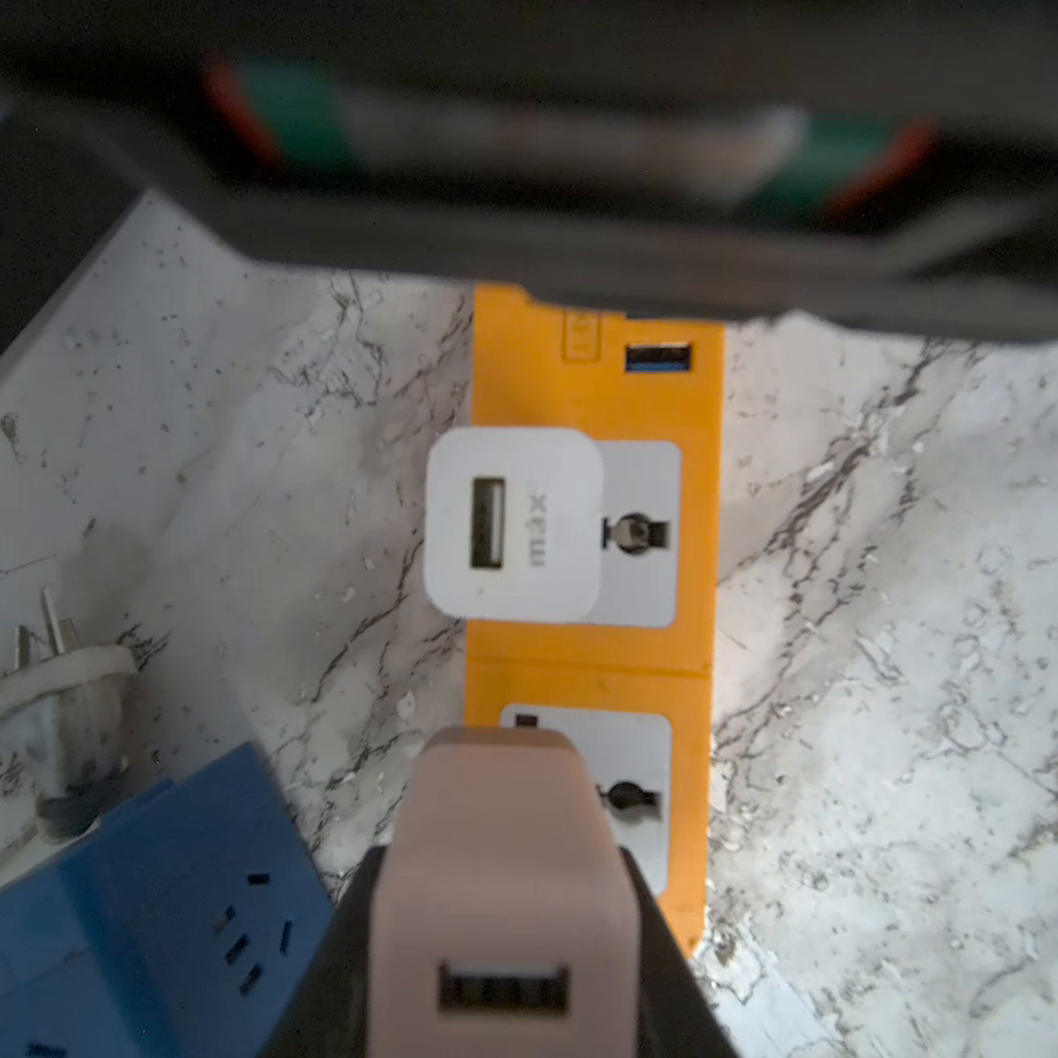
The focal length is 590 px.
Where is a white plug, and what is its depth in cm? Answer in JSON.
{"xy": [511, 563], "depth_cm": 8.3}
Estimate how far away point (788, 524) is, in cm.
14.1
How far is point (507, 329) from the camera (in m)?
0.119
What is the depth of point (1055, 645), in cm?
13.3
